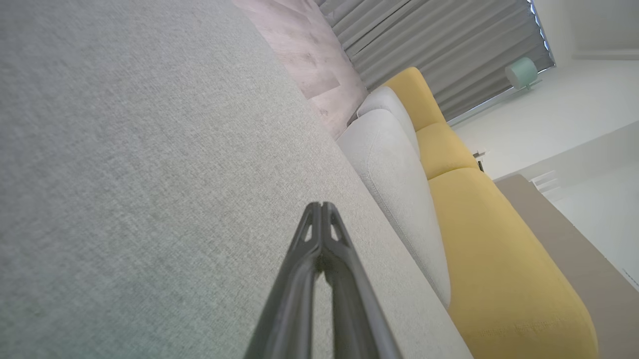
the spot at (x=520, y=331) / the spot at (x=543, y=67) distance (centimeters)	357
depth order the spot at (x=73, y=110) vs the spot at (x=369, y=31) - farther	spot at (x=369, y=31)
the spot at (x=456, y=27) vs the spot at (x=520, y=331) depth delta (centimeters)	217
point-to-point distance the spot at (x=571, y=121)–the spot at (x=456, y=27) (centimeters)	183
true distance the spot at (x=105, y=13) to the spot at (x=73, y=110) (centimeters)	9
